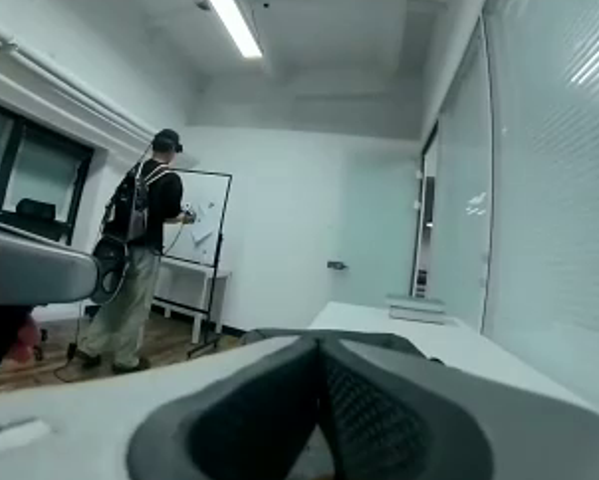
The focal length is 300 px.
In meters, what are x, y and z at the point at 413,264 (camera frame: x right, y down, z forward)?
(1.178, 0.279, 3.007)

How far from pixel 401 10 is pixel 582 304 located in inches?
109.10

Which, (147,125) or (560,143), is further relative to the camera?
(147,125)

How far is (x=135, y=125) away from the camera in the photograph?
9.441 feet

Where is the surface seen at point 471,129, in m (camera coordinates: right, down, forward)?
(0.916, -0.568, 1.374)

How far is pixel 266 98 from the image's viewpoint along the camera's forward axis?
3569 millimetres

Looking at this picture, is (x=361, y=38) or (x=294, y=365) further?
(x=361, y=38)

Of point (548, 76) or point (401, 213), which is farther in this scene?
point (401, 213)

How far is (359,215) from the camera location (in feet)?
10.417

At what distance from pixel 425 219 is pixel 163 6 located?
3.632 meters

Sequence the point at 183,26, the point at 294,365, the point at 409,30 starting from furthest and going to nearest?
the point at 183,26
the point at 409,30
the point at 294,365

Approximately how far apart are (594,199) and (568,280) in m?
0.201

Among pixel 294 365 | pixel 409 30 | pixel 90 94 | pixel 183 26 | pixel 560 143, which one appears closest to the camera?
pixel 294 365

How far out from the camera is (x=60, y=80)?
1930 mm

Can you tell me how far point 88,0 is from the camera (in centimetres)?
195.0

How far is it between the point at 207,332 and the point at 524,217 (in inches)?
123.26

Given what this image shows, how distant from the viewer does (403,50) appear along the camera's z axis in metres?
2.841

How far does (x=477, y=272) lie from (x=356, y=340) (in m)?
0.884

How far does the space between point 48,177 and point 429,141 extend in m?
3.901

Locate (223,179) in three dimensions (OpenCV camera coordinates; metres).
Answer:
(-0.758, -0.581, 2.875)

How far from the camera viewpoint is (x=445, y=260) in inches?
67.09

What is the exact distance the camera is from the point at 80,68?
2.181 metres

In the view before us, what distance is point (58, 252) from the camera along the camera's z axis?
0.414 feet
